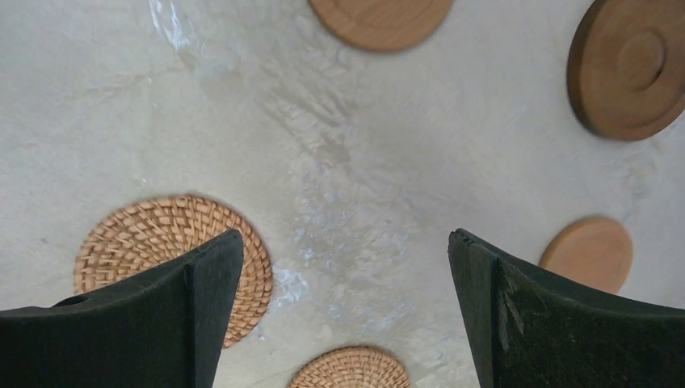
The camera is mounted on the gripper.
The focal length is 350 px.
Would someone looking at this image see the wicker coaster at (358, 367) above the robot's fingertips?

no

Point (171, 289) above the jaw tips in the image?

no

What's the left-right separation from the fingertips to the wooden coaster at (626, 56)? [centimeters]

18.7 to the right

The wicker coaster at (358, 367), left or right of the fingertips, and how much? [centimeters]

0.8 to the right

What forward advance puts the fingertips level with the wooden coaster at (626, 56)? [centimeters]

13.7

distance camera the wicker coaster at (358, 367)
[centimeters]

26.0

